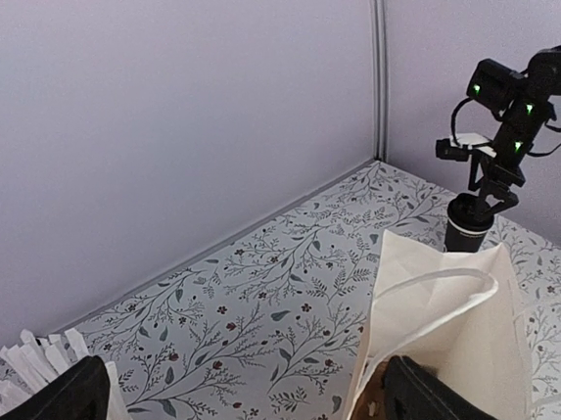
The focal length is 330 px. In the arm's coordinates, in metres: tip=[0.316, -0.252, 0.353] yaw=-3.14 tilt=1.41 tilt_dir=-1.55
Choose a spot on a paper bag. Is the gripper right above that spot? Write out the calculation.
Paper bag: pixel (479, 330)
Spot straight below the gripper: below the image
Gap right in the image ≈ 0.192 m
Gap up in the image ≈ 0.087 m
Image right, in the arm's axes = (cos(yaw), sin(yaw)) = (cos(-3.14), sin(-3.14)) = (-1.000, -0.002)
Image up, in the arm's axes = (-sin(yaw), cos(yaw)) = (0.002, -1.000)
Move = gap right × image right + gap up × image up = 0.192 × (-1.000, -0.002) + 0.087 × (0.002, -1.000) = (-0.192, -0.087) m
Target = tip + move = (0.316, -0.252) + (-0.192, -0.087) = (0.124, -0.339) m
Distance to move = √((-0.192)² + (-0.087)²) = 0.211 m
Lined up (within 0.02 m)? 0.211 ≥ 0.02, so no
